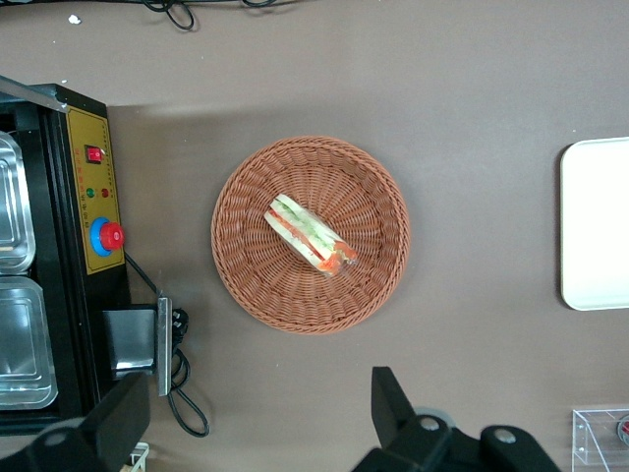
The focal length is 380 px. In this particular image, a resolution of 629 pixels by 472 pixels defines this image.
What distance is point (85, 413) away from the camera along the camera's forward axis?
52.7 centimetres

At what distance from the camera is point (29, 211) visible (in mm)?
504

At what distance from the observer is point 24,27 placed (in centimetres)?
59.9

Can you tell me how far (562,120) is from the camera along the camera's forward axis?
57.8cm

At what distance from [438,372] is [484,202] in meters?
0.289

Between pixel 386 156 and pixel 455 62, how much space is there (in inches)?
6.83

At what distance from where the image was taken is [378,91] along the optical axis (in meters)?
0.585

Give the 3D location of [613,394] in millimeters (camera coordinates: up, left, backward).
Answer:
(-253, -488, -625)

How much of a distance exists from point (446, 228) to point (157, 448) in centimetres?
63.0

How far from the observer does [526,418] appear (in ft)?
2.091

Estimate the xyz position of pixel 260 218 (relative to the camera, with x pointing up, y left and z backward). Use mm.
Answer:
(35, 89, -604)

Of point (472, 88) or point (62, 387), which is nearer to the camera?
point (62, 387)

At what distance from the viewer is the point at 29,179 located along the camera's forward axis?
487 millimetres

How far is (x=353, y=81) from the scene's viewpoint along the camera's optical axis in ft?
1.919

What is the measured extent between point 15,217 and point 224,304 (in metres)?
0.313

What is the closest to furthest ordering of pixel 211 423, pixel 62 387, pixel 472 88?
pixel 62 387 < pixel 472 88 < pixel 211 423

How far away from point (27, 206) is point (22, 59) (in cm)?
27.5

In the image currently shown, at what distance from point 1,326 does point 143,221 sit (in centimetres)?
24.2

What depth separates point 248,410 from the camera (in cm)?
65.8

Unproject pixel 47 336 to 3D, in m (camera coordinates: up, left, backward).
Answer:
(-0.134, 0.377, -0.530)

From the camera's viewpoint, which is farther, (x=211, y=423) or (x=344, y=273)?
(x=211, y=423)

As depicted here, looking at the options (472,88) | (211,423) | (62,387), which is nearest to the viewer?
(62,387)
